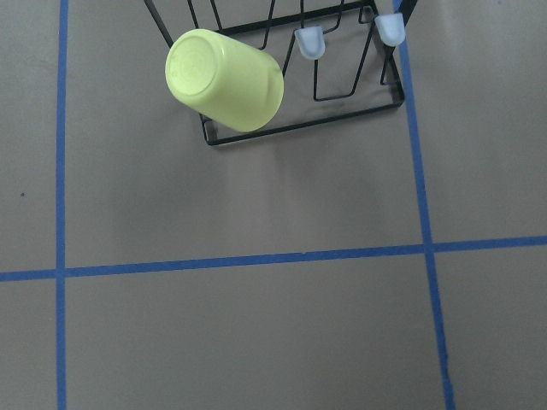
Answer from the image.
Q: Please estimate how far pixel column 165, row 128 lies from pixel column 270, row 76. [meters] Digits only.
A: 0.177
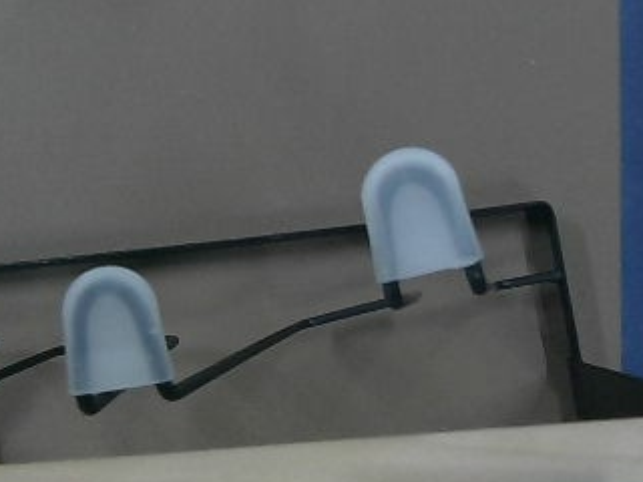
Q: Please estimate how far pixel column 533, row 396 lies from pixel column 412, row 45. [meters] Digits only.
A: 0.134
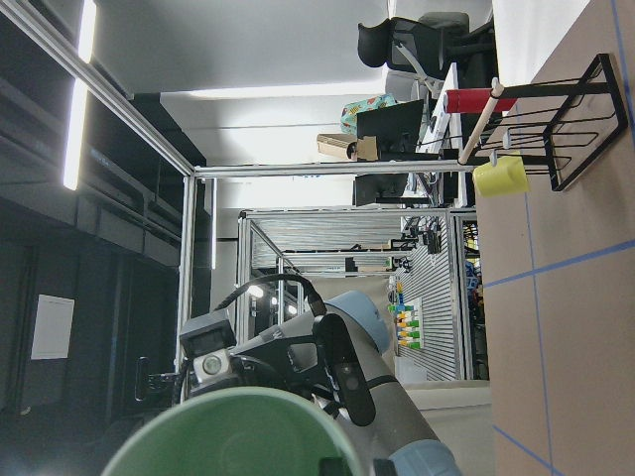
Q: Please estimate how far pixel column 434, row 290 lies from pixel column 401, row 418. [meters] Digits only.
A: 2.134
